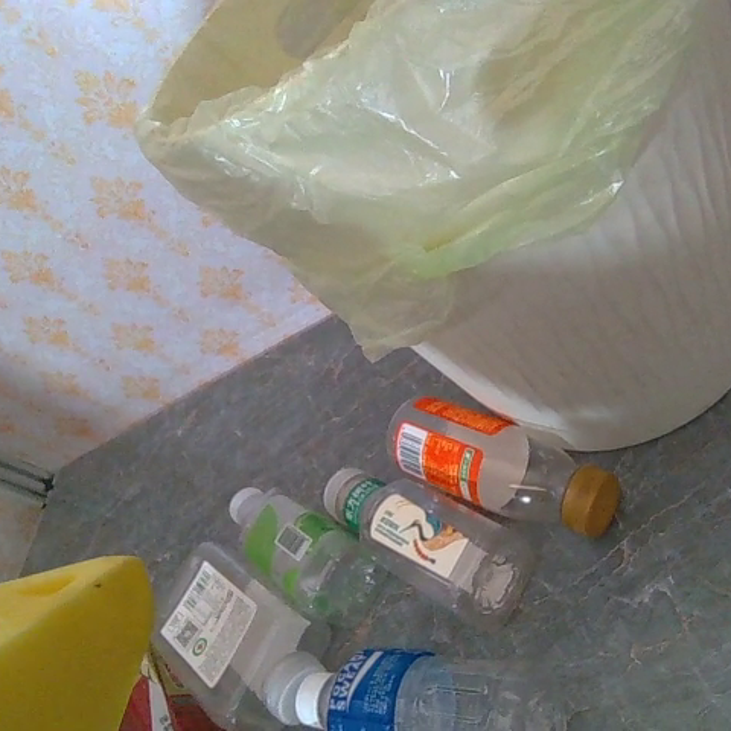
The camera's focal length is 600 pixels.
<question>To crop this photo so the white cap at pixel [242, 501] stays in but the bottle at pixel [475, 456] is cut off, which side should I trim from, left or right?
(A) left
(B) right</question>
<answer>(B)</answer>
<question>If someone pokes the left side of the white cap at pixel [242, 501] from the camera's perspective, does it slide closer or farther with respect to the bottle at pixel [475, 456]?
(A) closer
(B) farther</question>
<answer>(A)</answer>
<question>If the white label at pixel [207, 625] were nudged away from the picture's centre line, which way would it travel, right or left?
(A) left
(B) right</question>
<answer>(A)</answer>
